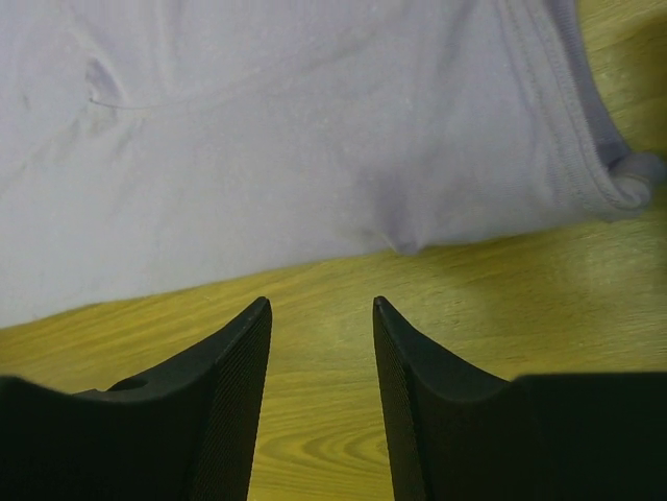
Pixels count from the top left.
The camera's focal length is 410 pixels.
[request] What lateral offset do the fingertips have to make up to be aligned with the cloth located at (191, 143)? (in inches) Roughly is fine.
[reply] For the cloth located at (191, 143): 3 in left.
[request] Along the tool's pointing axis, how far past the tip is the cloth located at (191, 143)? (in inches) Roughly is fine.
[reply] That'd be 4 in.
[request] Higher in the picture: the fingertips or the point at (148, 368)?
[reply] In the picture, the fingertips appear higher than the point at (148, 368).
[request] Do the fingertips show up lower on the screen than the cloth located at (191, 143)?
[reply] Yes.
